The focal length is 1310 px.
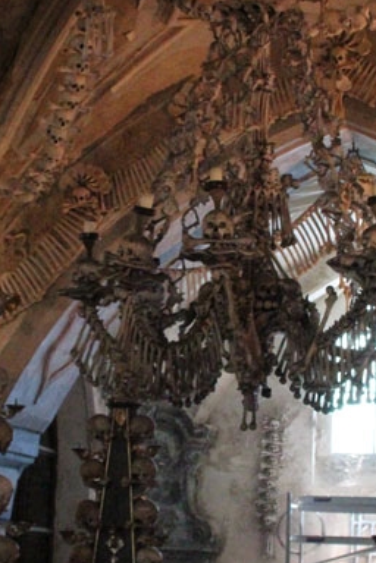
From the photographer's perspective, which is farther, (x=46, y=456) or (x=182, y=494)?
(x=182, y=494)

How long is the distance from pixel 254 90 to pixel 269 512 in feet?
32.3

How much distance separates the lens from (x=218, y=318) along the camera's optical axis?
579 cm

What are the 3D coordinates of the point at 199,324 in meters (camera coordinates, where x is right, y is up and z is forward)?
(0.05, -0.19, 5.84)

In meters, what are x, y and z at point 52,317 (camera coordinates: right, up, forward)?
(-1.01, -0.27, 9.72)

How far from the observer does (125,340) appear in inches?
234

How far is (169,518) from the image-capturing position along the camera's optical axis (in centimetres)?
1472

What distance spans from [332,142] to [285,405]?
9824mm

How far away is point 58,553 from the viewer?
12.3m

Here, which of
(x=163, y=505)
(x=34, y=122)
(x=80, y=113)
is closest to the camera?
(x=80, y=113)

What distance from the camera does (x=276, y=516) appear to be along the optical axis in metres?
14.9

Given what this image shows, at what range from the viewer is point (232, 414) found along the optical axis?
15367 mm

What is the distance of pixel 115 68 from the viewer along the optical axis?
28.6 feet

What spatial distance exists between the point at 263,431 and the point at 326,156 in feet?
32.0

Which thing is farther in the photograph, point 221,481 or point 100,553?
point 221,481

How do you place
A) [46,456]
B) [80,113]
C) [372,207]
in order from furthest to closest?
[46,456] > [80,113] > [372,207]

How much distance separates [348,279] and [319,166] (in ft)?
1.69

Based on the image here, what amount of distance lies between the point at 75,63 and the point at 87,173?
3.14 meters

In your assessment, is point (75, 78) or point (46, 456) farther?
point (46, 456)

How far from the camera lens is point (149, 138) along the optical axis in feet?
31.3

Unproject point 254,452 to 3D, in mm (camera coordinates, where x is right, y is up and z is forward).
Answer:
(770, -1976, 15217)

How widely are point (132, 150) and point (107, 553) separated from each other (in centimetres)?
400

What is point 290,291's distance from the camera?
5844mm
